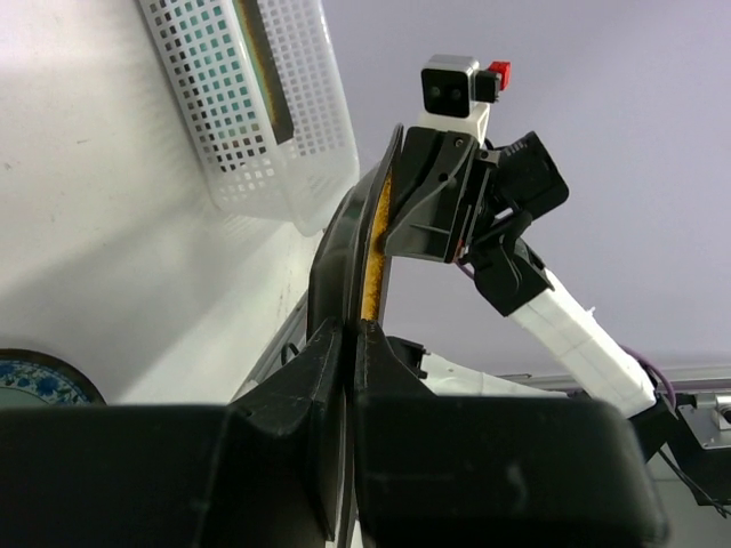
- the bin at (251,103) depth (from camera) (m): 0.383
- nearest pick (the point at (326,187), the point at (395,216)): point at (395,216)
- the point at (435,65) z distance from camera (m): 0.333
- estimated depth of the point at (700,359) (m): 0.784
- depth to the point at (289,109) (m): 0.604
- camera range to the point at (643,184) (m): 0.674
- the point at (556,25) observed depth (m): 0.607
